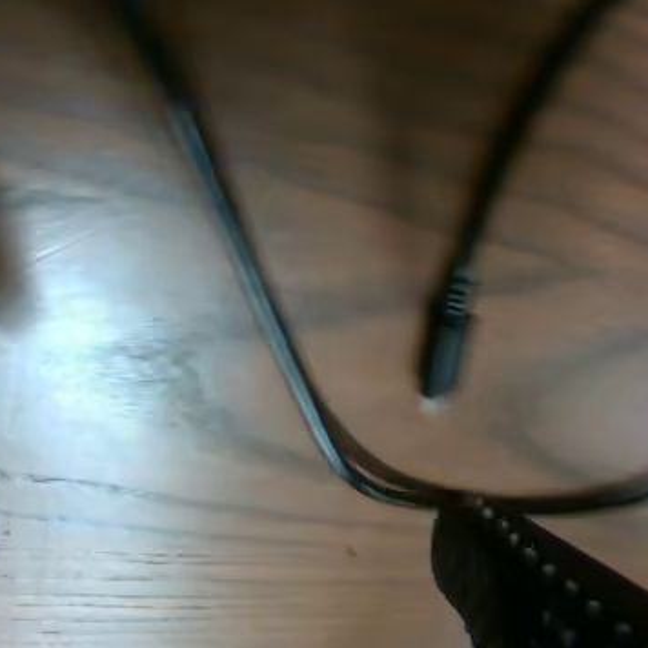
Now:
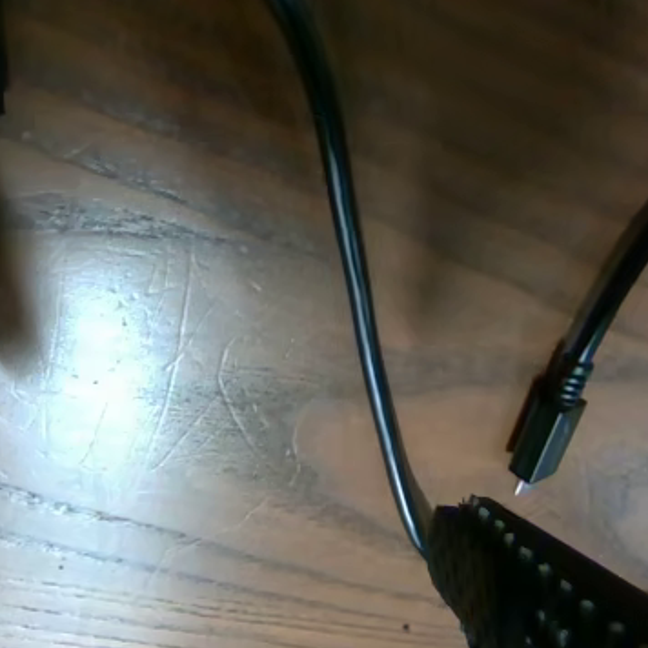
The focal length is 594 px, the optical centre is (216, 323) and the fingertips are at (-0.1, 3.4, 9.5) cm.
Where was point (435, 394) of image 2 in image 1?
[333, 324]
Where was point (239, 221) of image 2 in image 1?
[105, 180]
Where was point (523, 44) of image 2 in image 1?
out of view
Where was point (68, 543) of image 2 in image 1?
[8, 508]
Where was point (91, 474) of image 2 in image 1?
[17, 439]
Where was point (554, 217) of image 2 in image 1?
[410, 141]
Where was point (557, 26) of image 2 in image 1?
out of view
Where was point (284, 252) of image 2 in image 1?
[155, 203]
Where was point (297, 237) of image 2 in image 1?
[164, 188]
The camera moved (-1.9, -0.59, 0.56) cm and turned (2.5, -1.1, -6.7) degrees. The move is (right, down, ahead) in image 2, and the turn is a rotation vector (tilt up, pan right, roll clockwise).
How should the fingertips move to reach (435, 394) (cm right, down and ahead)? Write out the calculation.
In image 1: (333, 324)
Lens distortion: small
Without the rotation = (333, 324) rotated by (-2.5, 1.1, 6.7) degrees = (343, 364)
Disparity in x = 343 - 435 = -92 px
Pixels from centre = 343 - 216 = 127 px
Depth = (focal length · move right - pixels from centre · move ahead) / disparity = (594 · (-1.9) - 127 · 0.56) / (-92) = (-1128.6 - 71.12) / (-92) = -1199.72 / (-92) = 13.0 cm
Right of the camera = (x - centre x) · depth / focal length = (435 - 216) · 13.0 / 594 = 4.8 cm
Down from the camera = (y - centre y) · depth / focal length = (394 - 323) · 13.0 / 594 = 1.6 cm
From the fingertips = (right, down, depth) - fingertips = (4.8, 1.6, 13.0) - (-0.1, 3.4, 9.5) = (4.9, -1.8, 3.5) cm
Would closing now pinch that exact spot? no
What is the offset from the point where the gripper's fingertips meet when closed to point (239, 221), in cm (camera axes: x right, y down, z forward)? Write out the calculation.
In image 1: (105, 180)
Lens distortion: small
Without the rotation = (105, 180) rotated by (-2.5, 1.1, 6.7) degrees = (133, 196)
Disparity in x = 133 - 239 = -106 px
Pixels from centre = 133 - 216 = -83 px
Depth = (focal length · move right - pixels from centre · move ahead) / disparity = (594 · (-1.9) - (-83) · 0.56) / (-106) = (-1128.6 - (-46.48)) / (-106) = -1082.12 / (-106) = 10.2 cm
Right of the camera = (x - centre x) · depth / focal length = (239 - 216) · 10.2 / 594 = 0.4 cm
Down from the camera = (y - centre y) · depth / focal length = (221 - 323) · 10.2 / 594 = -1.8 cm
From the fingertips = (right, down, depth) - fingertips = (0.4, -1.8, 10.2) - (-0.1, 3.4, 9.5) = (0.5, -5.2, 0.7) cm
Would closing now pinch that exact spot? no
